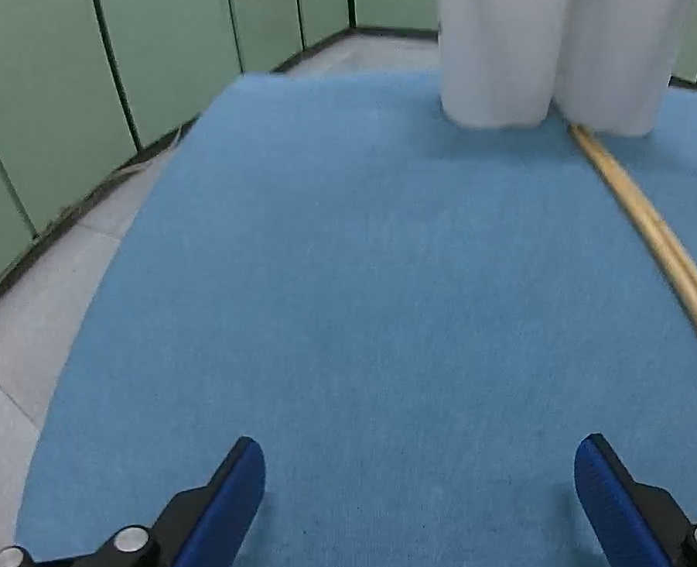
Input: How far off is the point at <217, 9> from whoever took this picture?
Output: 1.413 metres
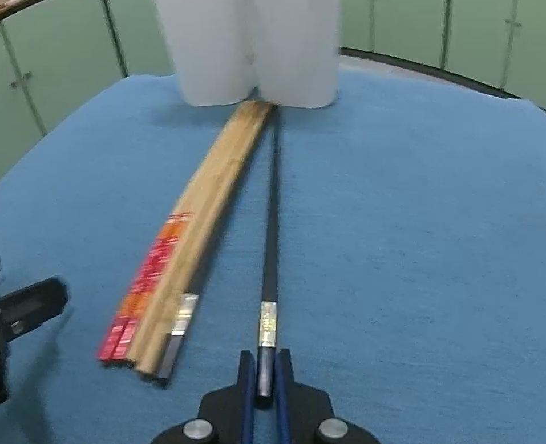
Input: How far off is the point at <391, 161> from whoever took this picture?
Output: 0.220 metres
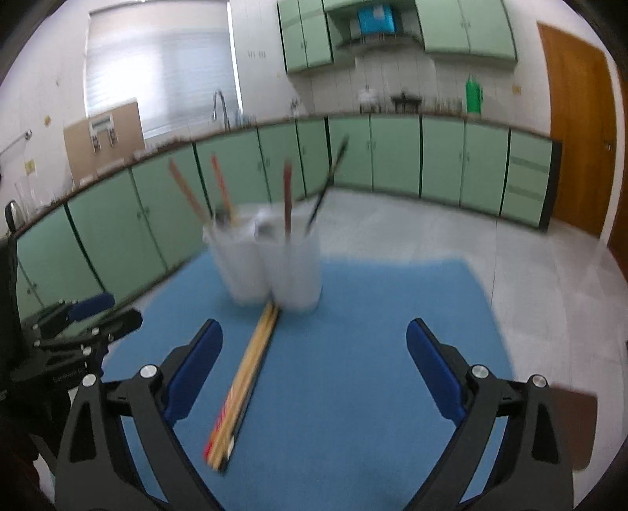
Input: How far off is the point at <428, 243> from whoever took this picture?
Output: 1.392 metres
